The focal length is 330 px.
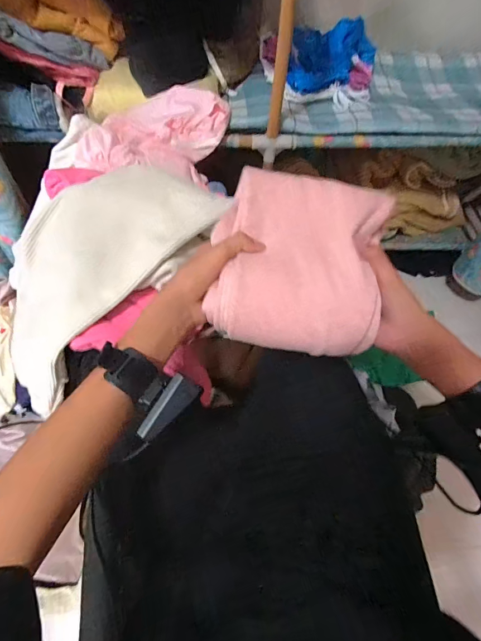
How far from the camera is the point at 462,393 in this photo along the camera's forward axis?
332mm

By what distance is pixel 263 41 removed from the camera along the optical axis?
2.776ft

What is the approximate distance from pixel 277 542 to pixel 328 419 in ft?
0.523

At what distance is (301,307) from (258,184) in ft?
0.487

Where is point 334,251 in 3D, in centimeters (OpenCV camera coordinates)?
(9.5, -7.0, 33.9)

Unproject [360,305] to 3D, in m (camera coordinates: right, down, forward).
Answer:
(0.114, -0.014, 0.320)

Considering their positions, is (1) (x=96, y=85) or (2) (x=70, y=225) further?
(1) (x=96, y=85)

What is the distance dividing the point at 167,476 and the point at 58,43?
2.645 feet

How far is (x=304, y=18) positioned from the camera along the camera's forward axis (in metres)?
0.945

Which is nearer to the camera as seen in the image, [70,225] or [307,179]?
[307,179]

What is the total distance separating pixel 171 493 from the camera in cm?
38.0

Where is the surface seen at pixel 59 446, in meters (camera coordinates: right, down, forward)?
(-0.147, 0.102, 0.271)

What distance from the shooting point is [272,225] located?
14.28 inches

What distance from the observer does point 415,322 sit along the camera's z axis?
13.75 inches

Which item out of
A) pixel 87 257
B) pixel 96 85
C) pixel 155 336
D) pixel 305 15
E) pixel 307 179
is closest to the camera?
pixel 155 336

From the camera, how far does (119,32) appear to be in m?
0.700

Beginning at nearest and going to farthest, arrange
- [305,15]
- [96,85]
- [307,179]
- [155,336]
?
1. [155,336]
2. [307,179]
3. [96,85]
4. [305,15]

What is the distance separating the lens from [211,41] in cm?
76.6

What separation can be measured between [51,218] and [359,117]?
0.694 m

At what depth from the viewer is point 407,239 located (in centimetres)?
114.1

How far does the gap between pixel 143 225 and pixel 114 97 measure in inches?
15.13

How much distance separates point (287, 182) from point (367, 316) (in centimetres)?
17.2

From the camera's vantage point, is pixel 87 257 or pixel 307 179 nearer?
pixel 307 179
